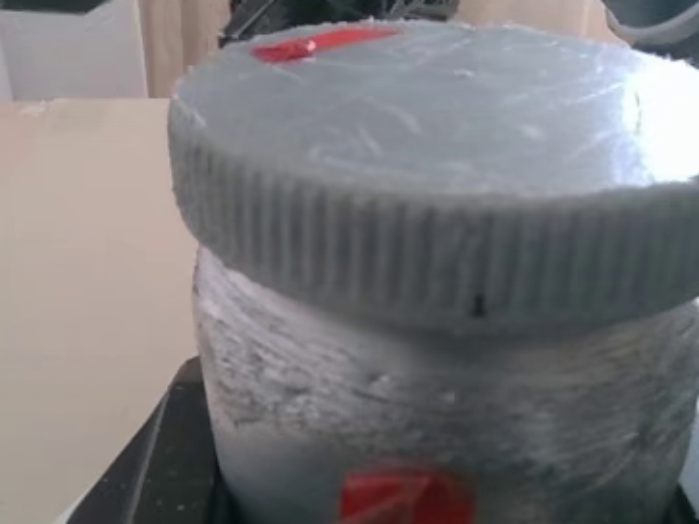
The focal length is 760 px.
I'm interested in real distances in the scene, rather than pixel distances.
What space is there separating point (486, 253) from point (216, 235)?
0.064 ft

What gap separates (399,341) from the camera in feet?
0.176

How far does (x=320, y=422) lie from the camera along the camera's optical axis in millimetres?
56

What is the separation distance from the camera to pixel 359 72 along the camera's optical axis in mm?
66

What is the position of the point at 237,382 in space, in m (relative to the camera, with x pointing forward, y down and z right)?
(0.060, 0.010, -0.009)

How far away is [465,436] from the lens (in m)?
0.055

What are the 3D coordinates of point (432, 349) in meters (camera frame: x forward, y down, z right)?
(0.053, 0.006, 0.006)

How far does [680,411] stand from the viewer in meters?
0.061

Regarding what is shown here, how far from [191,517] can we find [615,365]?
0.036 meters

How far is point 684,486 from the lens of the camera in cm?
6.5

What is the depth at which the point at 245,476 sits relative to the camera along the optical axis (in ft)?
0.205

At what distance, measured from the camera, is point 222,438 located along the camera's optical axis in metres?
0.064

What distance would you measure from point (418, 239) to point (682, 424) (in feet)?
0.098

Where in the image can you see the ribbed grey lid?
(465, 170)
